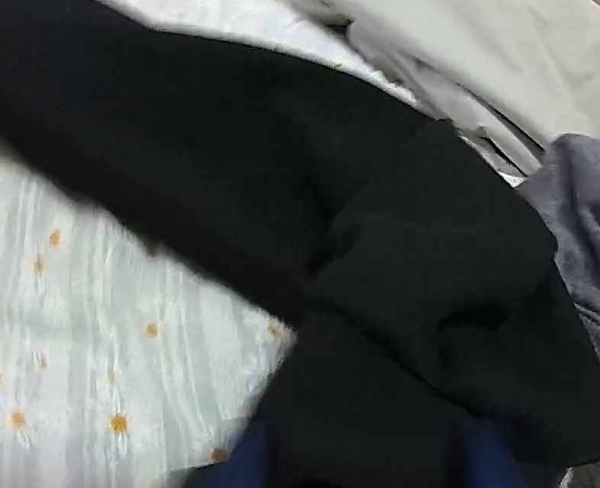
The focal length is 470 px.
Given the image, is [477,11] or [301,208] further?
[477,11]

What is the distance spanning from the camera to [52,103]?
173 millimetres

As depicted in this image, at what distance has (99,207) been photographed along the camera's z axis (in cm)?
16.9

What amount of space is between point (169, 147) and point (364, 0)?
21.9cm

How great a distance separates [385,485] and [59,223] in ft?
0.47

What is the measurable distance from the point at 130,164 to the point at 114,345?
68 millimetres

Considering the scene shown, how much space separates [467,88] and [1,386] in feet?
0.95

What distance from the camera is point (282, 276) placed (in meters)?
0.15

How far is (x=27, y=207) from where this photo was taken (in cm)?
16.2

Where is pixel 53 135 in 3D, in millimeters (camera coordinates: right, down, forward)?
(-101, -46, 170)

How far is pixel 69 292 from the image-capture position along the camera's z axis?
0.14 metres

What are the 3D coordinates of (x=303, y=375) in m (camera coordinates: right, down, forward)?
(0.001, 0.037, 0.130)

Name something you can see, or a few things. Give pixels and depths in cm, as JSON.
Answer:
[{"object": "crumpled white garment", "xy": [504, 30], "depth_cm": 29.3}, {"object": "sleeve cuff", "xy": [404, 481], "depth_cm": 10.7}, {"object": "daisy-print sheet", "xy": [8, 366], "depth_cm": 12.1}]

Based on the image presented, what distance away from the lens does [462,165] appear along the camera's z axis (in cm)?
15.8

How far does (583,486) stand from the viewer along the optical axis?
14.0 centimetres

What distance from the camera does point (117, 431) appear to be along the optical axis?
0.12 meters

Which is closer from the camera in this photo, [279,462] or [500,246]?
[279,462]
